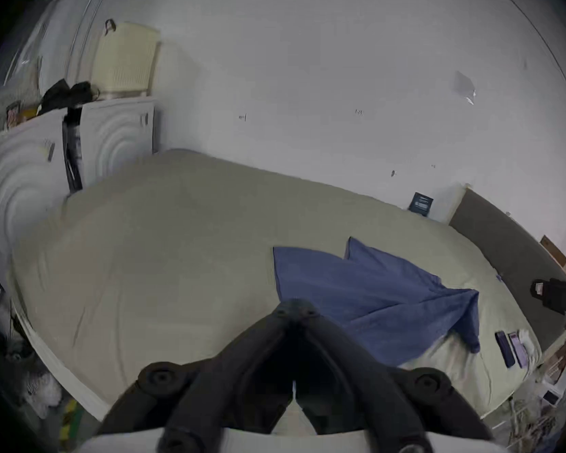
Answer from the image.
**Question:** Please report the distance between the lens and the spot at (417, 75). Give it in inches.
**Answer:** Roughly 27.4 in from the viewpoint.

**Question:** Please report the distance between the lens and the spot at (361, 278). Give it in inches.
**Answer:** Roughly 17.7 in from the viewpoint.

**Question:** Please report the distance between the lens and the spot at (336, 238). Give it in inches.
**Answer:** Roughly 23.6 in from the viewpoint.

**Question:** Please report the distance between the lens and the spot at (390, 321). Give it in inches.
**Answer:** Roughly 13.2 in from the viewpoint.

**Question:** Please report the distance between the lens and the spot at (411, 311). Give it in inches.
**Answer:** Roughly 14.2 in from the viewpoint.

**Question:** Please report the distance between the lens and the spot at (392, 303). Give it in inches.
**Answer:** Roughly 15.1 in from the viewpoint.

